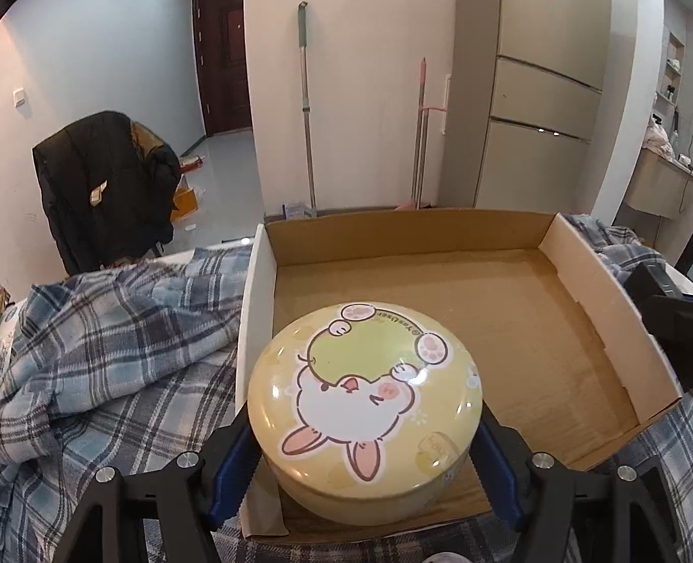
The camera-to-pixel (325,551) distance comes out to 9.9cm.
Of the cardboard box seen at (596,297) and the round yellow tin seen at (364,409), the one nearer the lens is the round yellow tin.
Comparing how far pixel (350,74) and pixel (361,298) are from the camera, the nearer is pixel (361,298).
